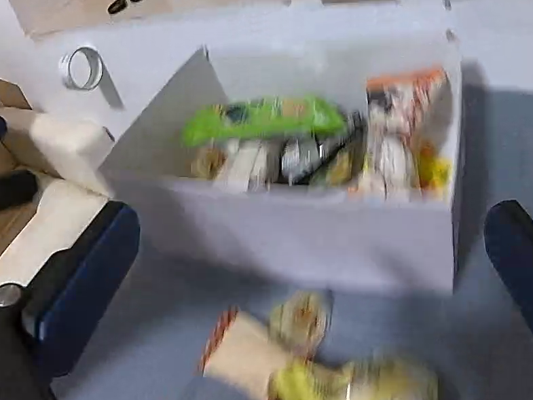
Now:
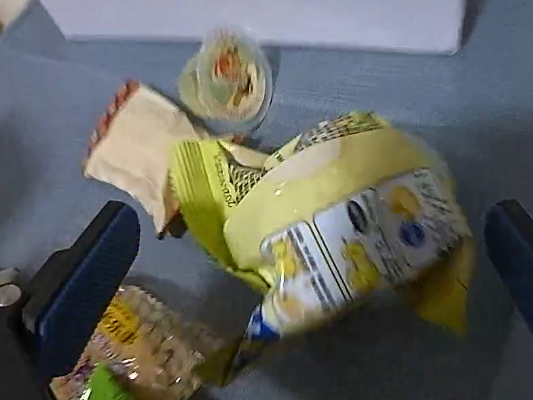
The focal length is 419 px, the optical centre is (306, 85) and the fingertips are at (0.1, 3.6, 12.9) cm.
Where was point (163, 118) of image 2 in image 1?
[260, 343]
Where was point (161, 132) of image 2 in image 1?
[259, 351]
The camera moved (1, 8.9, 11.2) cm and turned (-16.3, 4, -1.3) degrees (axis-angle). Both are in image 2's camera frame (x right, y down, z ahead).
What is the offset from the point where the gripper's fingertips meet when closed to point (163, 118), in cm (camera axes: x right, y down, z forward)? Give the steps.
Same point in image 1: (260, 343)
Lens distortion: too large to triangulate
Depth ≈ 18.8 cm
Right of the camera ≈ -6.7 cm
Down from the camera ≈ 1.5 cm
From the fingertips = (right, down, depth) - fingertips = (-6.7, 1.5, 18.8) - (0.1, 3.6, 12.9) = (-6.8, -2.1, 5.9) cm
Between the fingers? no
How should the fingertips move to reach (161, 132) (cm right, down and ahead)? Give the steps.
Same point in image 1: (259, 351)
Lens distortion: too large to triangulate
Depth ≈ 18.2 cm
Right of the camera ≈ -6.6 cm
Down from the camera ≈ 2.1 cm
From the fingertips = (right, down, depth) - fingertips = (-6.6, 2.1, 18.2) - (0.1, 3.6, 12.9) = (-6.7, -1.5, 5.3) cm
Between the fingers? no
